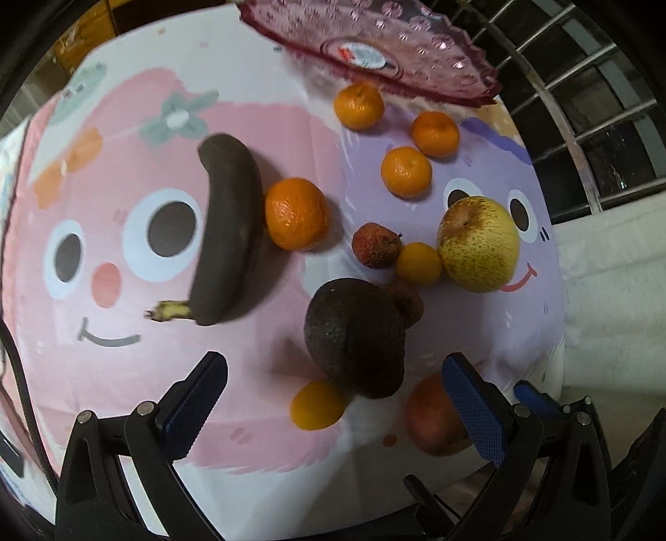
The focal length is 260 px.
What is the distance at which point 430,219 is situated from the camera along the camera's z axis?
200 millimetres

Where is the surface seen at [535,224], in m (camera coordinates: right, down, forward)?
(0.257, -0.073, 0.243)

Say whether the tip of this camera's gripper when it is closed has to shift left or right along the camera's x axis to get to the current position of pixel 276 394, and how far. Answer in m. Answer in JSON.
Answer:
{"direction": "left", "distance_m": 0.037}

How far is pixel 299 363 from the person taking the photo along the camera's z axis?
0.166m

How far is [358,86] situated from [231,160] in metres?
0.119

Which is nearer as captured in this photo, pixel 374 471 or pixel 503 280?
pixel 503 280

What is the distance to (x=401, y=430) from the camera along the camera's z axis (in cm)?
17.9

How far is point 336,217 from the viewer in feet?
0.593

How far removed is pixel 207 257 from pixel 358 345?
9.3 cm

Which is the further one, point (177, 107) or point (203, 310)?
point (177, 107)

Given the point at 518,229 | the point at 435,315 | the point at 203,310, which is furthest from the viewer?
the point at 518,229

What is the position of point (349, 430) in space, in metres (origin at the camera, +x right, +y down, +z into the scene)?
(0.014, 0.111, 0.170)

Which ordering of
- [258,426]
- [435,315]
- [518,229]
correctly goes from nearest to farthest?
[258,426] < [435,315] < [518,229]

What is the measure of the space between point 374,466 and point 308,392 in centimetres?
10.1

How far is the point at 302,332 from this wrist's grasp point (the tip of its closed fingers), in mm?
42

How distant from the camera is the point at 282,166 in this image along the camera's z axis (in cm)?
17.5

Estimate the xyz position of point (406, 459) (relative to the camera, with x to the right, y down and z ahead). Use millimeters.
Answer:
(65, 155, 178)

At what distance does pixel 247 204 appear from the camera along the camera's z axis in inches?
4.97

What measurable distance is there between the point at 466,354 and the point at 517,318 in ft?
0.276

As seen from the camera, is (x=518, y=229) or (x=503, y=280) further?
(x=518, y=229)

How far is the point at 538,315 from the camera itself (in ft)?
0.754

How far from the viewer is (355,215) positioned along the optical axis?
0.184 m

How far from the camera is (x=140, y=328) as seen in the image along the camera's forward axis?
0.464ft

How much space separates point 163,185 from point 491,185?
1.020 feet

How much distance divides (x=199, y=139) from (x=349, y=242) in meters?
0.147

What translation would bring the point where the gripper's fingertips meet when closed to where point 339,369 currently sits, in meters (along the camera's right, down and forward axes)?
(0.005, 0.012, 0.001)

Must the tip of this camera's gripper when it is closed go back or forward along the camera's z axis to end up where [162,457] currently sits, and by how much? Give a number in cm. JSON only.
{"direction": "back", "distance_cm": 8.5}
